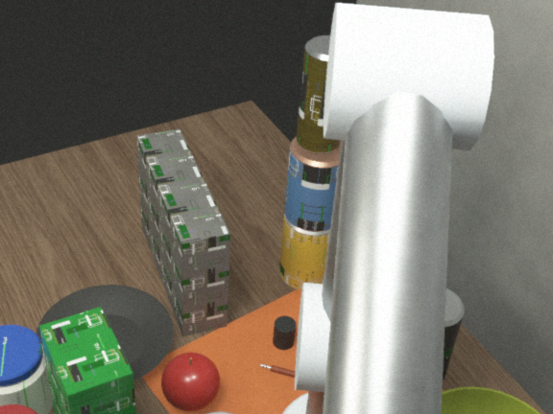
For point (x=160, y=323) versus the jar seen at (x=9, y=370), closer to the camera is the jar seen at (x=9, y=370).
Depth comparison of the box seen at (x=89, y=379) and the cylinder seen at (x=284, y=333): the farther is the cylinder.
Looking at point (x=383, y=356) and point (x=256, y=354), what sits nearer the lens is point (x=383, y=356).
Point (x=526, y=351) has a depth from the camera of 136.3 cm.
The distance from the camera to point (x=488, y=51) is 61.9 cm.
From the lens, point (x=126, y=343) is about 106.2 cm away.
